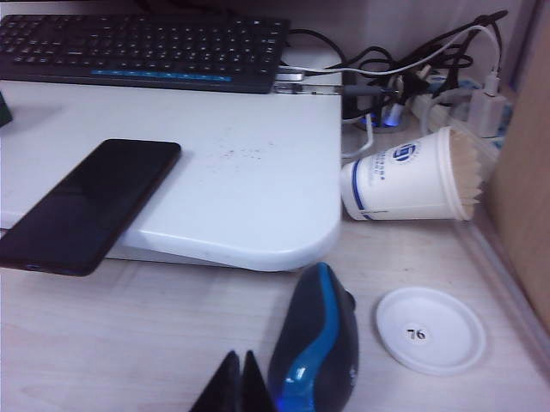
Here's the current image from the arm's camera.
The phone at (65,235) lies ahead of the gripper tips, along the gripper axis, by 14.0 cm.
The phone at (65,235) is positioned to the gripper's left.
